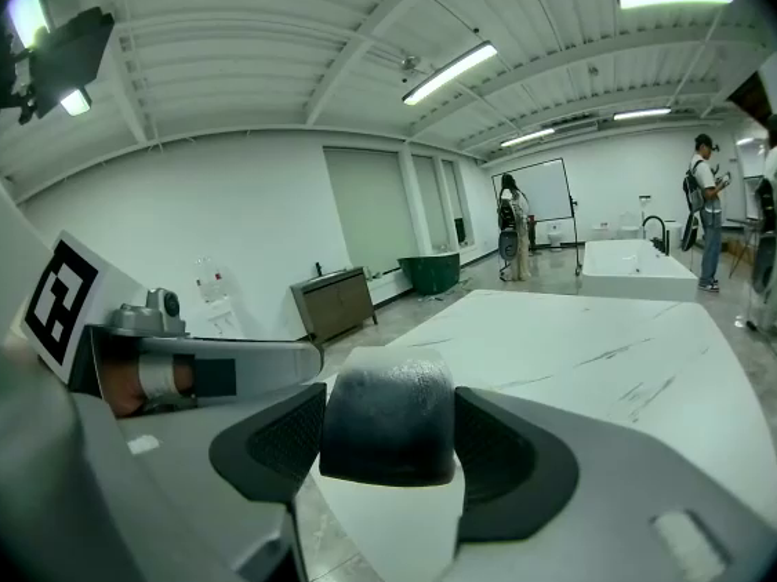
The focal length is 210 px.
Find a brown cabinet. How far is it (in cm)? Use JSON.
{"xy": [334, 301], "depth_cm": 659.1}
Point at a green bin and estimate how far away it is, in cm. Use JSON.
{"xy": [436, 272], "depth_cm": 901.6}
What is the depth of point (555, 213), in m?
7.90
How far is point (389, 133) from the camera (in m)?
8.60
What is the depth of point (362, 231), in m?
9.11
